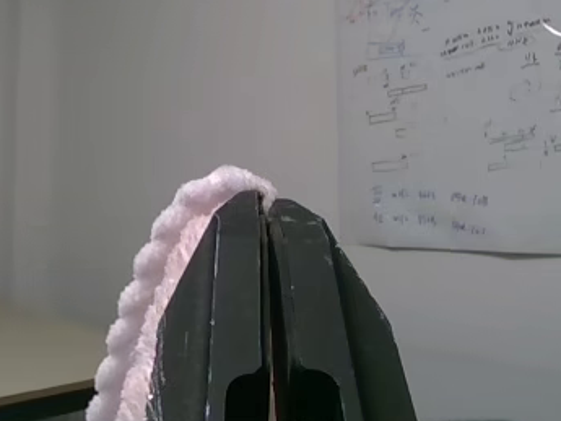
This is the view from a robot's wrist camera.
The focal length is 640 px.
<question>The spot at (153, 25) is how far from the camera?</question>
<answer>approximately 6.9 ft</answer>
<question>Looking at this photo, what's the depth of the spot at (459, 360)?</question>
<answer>approximately 4.6 ft</answer>
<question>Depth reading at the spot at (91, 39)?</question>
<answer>approximately 7.8 ft</answer>
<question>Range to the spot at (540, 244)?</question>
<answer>approximately 4.3 ft</answer>
